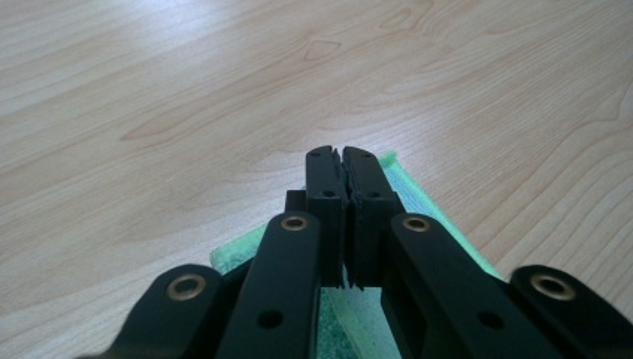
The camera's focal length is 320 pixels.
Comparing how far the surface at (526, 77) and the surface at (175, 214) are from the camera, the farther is the surface at (526, 77).
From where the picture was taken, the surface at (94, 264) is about 15.3 centimeters away.
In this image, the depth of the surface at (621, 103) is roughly 24.0 centimeters.
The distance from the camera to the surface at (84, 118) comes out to 18.3 centimeters.
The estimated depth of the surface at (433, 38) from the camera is 24.4 centimeters.
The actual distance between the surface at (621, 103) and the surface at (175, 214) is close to 31.9 centimeters.
